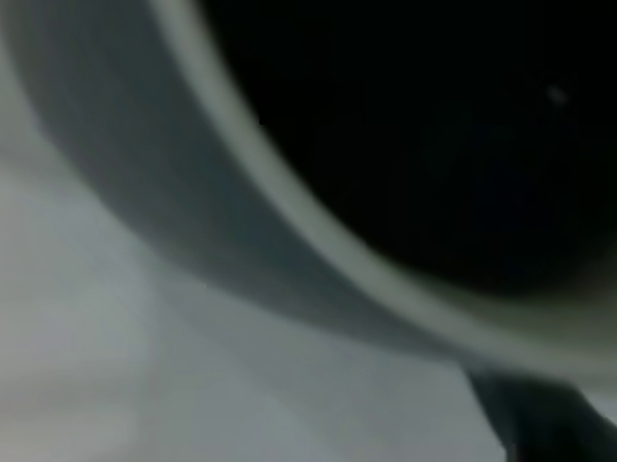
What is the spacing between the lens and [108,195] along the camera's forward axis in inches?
6.31

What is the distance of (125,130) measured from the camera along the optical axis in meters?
0.155

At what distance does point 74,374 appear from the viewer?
166mm

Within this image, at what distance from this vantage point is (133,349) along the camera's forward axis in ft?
0.552

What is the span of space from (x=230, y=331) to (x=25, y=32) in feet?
0.191

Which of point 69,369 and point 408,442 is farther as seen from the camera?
point 408,442

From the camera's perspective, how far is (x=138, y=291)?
16.7cm

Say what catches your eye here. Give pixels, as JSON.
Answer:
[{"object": "cup", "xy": [117, 138]}, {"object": "coffee", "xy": [466, 22]}]

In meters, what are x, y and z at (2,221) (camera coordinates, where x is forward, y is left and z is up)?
(0.158, 0.047, 0.001)

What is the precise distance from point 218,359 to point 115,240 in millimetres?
27

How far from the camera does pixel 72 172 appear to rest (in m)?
0.160

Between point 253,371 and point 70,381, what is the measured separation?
1.19 inches

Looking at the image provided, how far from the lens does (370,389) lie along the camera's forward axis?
0.601ft

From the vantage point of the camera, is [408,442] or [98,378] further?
[408,442]

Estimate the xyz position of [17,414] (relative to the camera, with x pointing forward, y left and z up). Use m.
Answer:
(0.164, 0.046, -0.029)

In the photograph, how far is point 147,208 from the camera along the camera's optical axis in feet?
0.526
